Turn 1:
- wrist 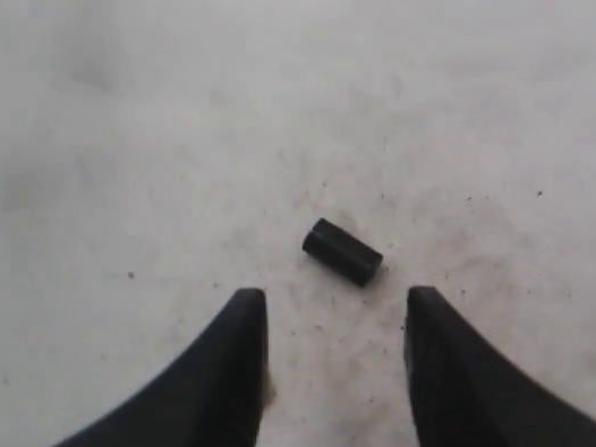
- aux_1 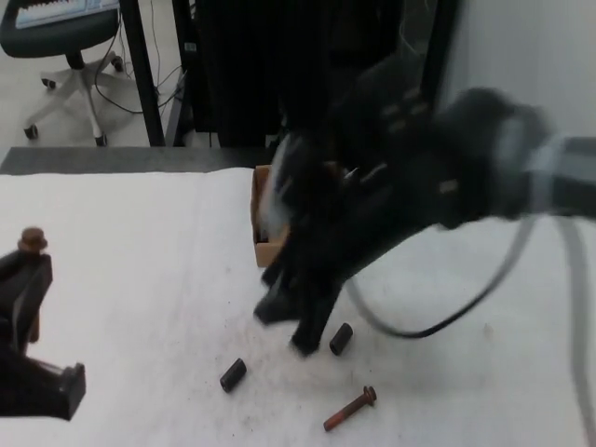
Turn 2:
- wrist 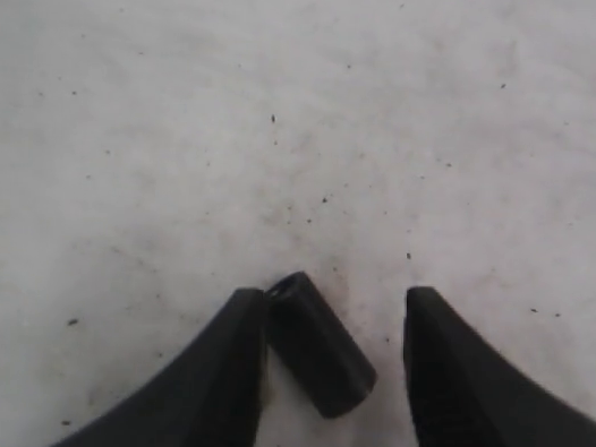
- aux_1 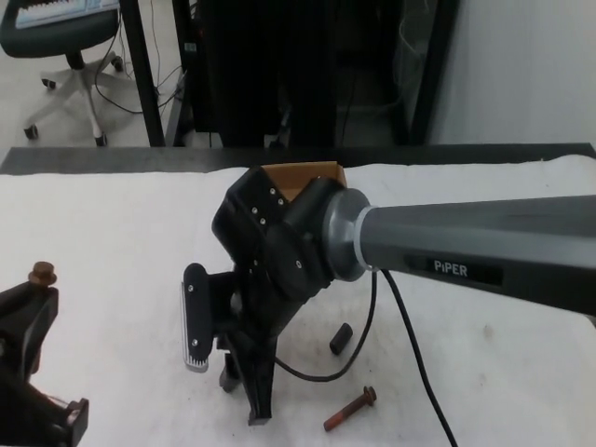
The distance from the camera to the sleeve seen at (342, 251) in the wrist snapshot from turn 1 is 26.0 cm.
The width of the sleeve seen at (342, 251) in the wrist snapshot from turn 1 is 1.9 cm.
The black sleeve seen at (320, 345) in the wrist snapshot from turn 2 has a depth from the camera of 13.8 cm.
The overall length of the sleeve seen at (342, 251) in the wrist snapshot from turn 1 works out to 3.8 cm.
